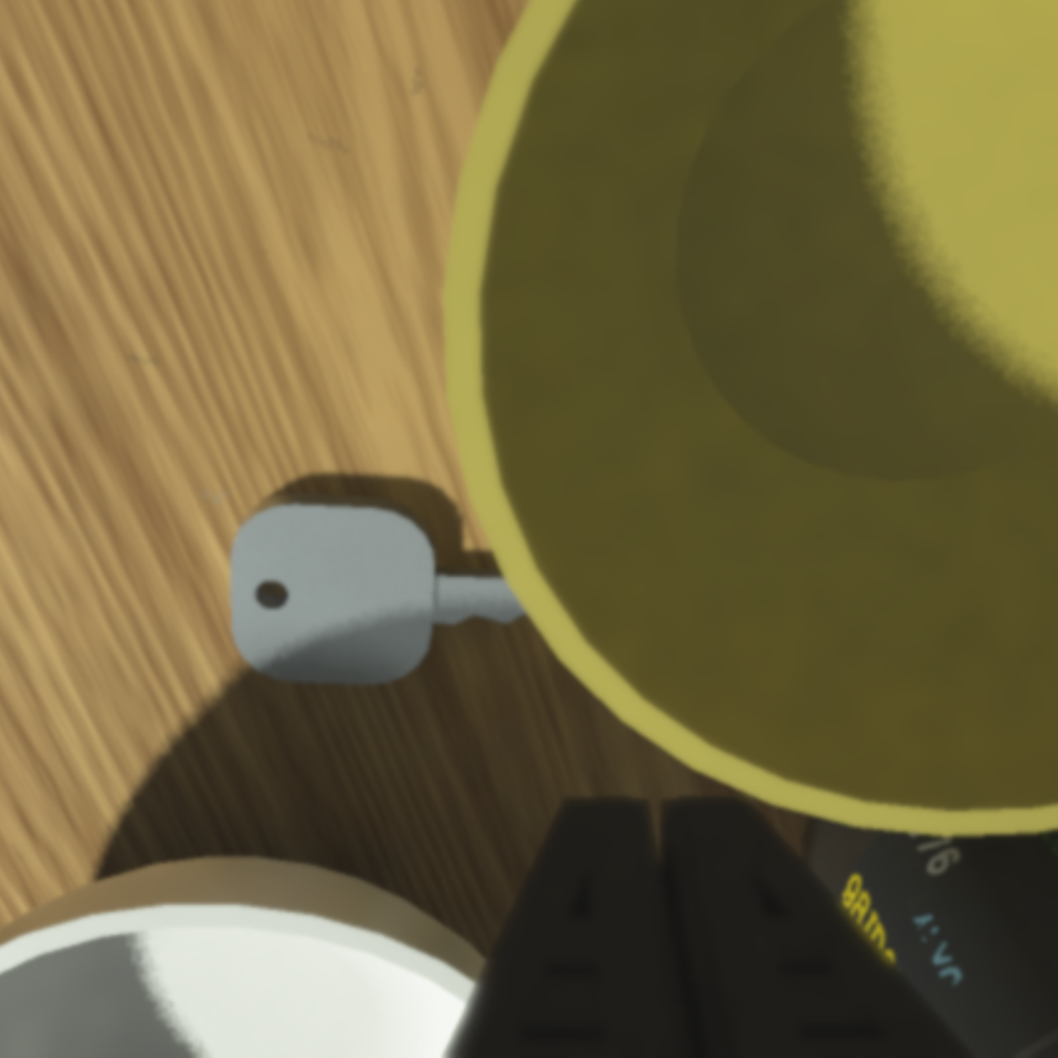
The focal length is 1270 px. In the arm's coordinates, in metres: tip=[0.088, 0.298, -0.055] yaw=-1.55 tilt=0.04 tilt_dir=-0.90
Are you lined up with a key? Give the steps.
Key: at (348, 590)
Going straight down, the gripper lands at: (597, 639)
Gap right in the image: about -0.026 m
Gap up in the image: about -0.011 m (measured in the arm's xy plane; from this camera angle, the point appears above the landing spot)
Image right, in the arm's axes = (cos(yaw), sin(yaw)) = (cos(-1.55), sin(-1.55)) = (0.021, -1.000)
Image up, in the arm's axes = (-sin(yaw), cos(yaw)) = (1.000, 0.021)
Move = gap right * image right + gap up * image up = -0.026 * (0.021, -1.000) + (-0.011) * (1.000, 0.021) = (-0.012, 0.026) m
Target = tip + move = (0.088, 0.298) + (-0.012, 0.026) = (0.076, 0.324) m
Distance to move = sqrt((-0.012)^2 + 0.026^2) = 0.029 m
Lined up (within 0.02 m)? 0.029 >= 0.02, so no
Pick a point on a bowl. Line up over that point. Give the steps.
Bowl: at (896, 334)
Going straight down, the gripper lands at: (597, 639)
Gap right in the image: about 0.036 m
Gap up in the image: about 0.020 m
Image right, in the arm's axes = (cos(yaw), sin(yaw)) = (cos(-1.55), sin(-1.55)) = (0.021, -1.000)
Image up, in the arm's axes = (-sin(yaw), cos(yaw)) = (1.000, 0.021)
Move = gap right * image right + gap up * image up = 0.036 * (0.021, -1.000) + 0.020 * (1.000, 0.021) = (0.021, -0.036) m
Target = tip + move = (0.088, 0.298) + (0.021, -0.036) = (0.109, 0.262) m
Distance to move = sqrt(0.021^2 + (-0.036)^2) = 0.042 m
Lined up before moving (within 0.02 m)? 0.042 >= 0.02, so no
